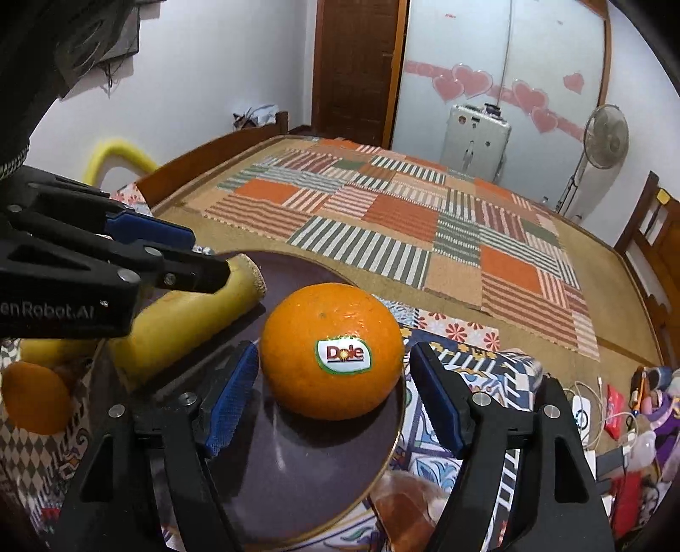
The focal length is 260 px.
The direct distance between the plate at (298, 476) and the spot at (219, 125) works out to 192.3 cm.
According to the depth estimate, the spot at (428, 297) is 46.1 cm from the camera.
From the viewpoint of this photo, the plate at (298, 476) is 10.0 cm away.
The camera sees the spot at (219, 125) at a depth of 143.7 cm.
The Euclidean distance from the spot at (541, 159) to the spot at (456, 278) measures 168.7 cm.
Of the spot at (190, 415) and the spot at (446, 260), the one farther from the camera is the spot at (446, 260).
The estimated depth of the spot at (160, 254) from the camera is 8.0 cm.
